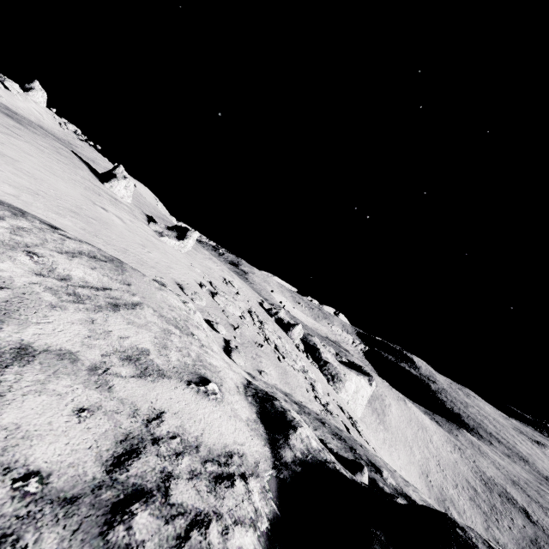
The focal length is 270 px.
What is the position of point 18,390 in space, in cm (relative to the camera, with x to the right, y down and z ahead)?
(-364, 165, 391)

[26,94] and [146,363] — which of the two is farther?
[26,94]

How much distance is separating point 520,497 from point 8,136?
126 meters

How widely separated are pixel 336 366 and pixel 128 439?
43737 millimetres

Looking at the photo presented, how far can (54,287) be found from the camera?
6461 mm

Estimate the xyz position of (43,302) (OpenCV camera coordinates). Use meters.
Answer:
(-4.84, 0.58, 5.75)

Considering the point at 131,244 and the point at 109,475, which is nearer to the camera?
the point at 109,475

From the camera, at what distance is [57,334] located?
17.1ft

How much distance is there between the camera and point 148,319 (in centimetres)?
784

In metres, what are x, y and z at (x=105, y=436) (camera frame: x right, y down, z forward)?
(-2.52, 2.41, 4.09)

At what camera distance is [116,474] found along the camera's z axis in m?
3.71

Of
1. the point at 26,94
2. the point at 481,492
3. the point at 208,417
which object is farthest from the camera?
the point at 481,492

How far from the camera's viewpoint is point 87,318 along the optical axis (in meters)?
6.19

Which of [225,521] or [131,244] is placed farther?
[131,244]

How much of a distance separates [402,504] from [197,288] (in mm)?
16129

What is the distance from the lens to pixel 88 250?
9531mm

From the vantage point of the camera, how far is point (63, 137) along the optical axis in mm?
38781

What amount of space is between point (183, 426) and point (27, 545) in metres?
2.51

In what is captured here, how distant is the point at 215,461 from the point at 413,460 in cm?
7364

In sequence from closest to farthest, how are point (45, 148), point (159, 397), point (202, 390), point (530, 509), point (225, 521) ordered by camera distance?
point (225, 521)
point (159, 397)
point (202, 390)
point (45, 148)
point (530, 509)

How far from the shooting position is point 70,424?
394cm

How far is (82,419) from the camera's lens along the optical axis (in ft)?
13.5

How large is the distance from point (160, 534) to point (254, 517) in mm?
1553
